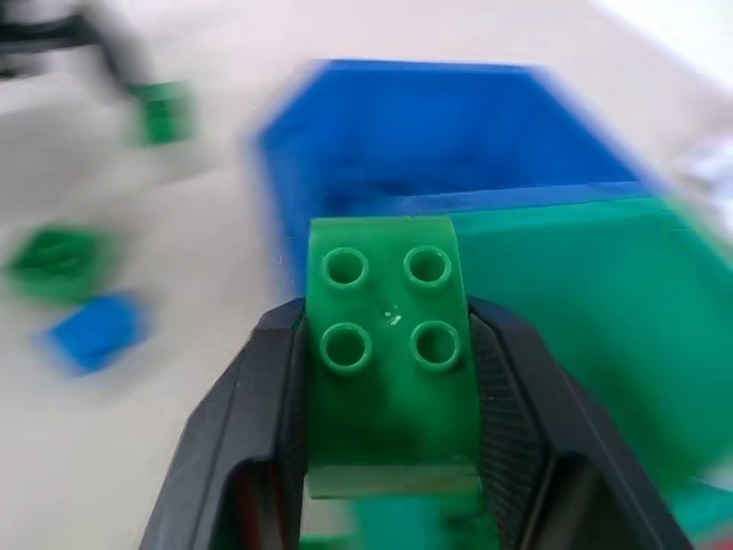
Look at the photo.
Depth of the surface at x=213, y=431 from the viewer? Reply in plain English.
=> The camera is 60 mm from the surface at x=213, y=431.
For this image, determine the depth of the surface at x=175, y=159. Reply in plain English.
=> Around 292 mm.
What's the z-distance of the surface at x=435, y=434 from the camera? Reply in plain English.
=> Somewhere near 77 mm.
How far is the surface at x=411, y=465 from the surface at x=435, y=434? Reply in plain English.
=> About 7 mm.
